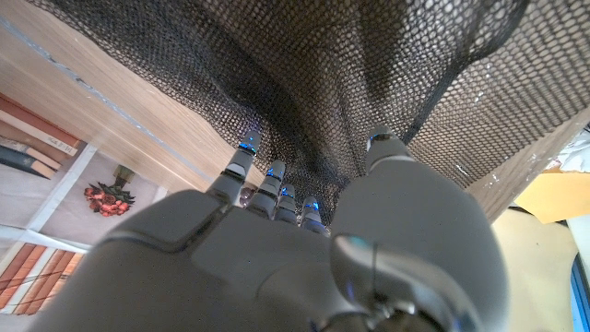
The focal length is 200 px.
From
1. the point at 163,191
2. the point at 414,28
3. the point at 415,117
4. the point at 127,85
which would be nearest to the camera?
the point at 414,28

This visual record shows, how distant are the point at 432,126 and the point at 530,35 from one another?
0.223 feet

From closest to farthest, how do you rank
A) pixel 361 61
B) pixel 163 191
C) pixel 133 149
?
pixel 361 61 → pixel 133 149 → pixel 163 191

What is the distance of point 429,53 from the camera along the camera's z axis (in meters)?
0.123

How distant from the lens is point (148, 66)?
0.173 m

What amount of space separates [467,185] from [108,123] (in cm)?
50.4

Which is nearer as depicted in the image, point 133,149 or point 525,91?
point 525,91

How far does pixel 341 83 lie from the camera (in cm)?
14.6

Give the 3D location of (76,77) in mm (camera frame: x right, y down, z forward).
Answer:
(-268, -107, 248)

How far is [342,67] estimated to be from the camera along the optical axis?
139mm

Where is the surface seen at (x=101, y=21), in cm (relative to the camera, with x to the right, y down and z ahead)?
(-14.7, -10.5, 15.4)

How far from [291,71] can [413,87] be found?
85 millimetres

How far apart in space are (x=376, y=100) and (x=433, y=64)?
3.9cm

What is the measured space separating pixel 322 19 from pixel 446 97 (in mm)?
97

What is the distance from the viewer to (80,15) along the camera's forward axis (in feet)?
0.501

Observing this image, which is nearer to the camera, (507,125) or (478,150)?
(507,125)

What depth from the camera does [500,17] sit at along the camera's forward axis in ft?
0.329

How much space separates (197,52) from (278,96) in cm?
6.6

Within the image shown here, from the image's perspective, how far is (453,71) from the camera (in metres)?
0.127

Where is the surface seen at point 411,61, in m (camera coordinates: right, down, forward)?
(0.071, -0.065, 0.128)

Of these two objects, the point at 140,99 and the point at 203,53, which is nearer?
the point at 203,53

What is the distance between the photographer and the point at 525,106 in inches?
5.22

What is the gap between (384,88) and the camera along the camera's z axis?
14.6 cm
